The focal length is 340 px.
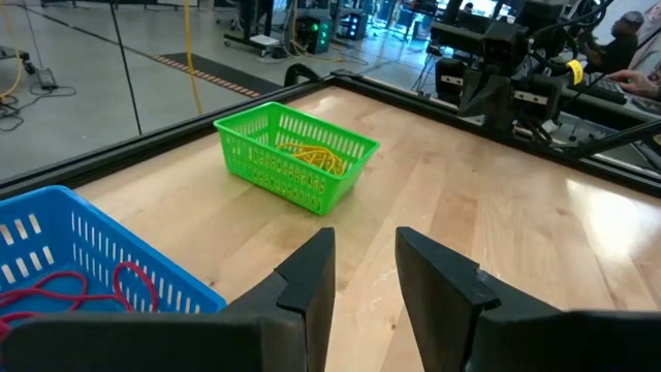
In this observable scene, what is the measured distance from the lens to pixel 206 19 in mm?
5116

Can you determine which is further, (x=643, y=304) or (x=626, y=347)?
(x=643, y=304)

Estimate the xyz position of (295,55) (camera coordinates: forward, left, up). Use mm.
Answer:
(4507, 504, 1807)

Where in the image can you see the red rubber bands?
[62, 291]

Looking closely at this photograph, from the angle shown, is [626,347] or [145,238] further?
[145,238]

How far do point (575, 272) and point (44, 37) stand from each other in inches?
166.46

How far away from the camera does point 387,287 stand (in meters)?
0.281

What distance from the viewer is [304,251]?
0.277ft

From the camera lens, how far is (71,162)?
30.2 centimetres

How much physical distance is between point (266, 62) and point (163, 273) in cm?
415.8

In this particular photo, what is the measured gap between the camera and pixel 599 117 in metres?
1.002

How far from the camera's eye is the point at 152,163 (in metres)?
0.357

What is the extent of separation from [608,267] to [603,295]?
0.204ft

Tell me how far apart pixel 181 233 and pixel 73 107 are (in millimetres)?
2456

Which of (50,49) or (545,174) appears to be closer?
(545,174)

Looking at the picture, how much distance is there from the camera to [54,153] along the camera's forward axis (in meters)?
1.688

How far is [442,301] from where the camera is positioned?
7.0 cm

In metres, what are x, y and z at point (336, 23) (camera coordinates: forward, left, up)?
(4.823, -0.042, 2.400)
